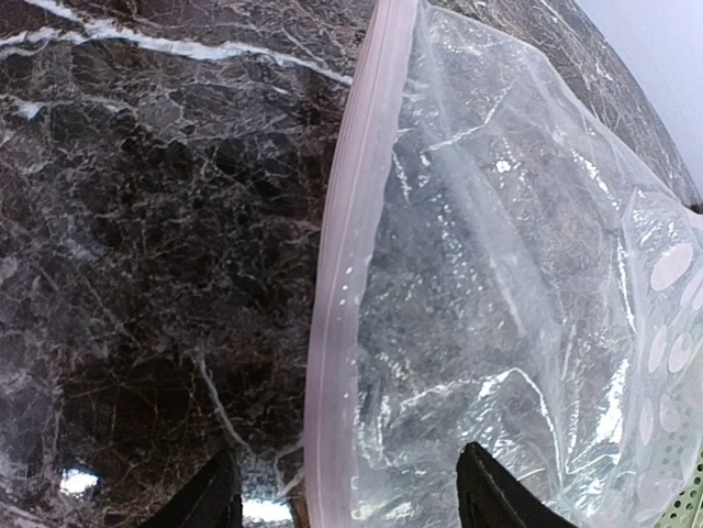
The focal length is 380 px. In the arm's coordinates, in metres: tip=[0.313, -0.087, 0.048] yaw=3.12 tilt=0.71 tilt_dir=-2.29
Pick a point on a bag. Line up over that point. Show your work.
Bag: at (509, 301)
Where the gripper would land: (300, 429)
Gap right in the picture ≈ 0.110 m
Gap up in the picture ≈ 0.043 m
Picture right, in the arm's axes = (cos(yaw), sin(yaw)) = (cos(3.12), sin(3.12)) = (-1.000, 0.022)
Picture up, in the arm's axes = (-sin(yaw), cos(yaw)) = (-0.022, -1.000)
Move = gap right * picture right + gap up * picture up = 0.110 * (-1.000, 0.022) + 0.043 * (-0.022, -1.000) = (-0.111, -0.041) m
Goal = tip + move = (0.313, -0.087) + (-0.111, -0.041) = (0.202, -0.128) m
Length of the move = sqrt((-0.111)^2 + (-0.041)^2) = 0.118 m
Lined up before moving (within 0.02 m)? 0.118 >= 0.02, so no
